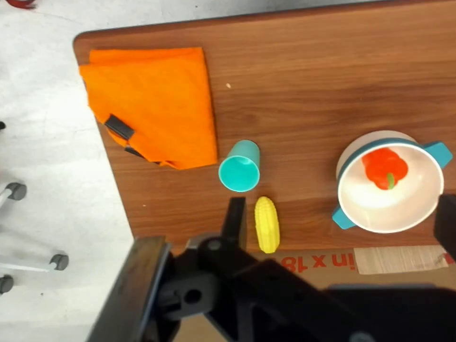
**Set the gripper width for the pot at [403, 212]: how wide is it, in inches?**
Approximately 5 in

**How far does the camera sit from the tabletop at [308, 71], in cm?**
Approximately 44 cm

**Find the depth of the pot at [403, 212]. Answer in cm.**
Approximately 49 cm

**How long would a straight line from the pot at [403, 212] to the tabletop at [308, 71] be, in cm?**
Approximately 23 cm

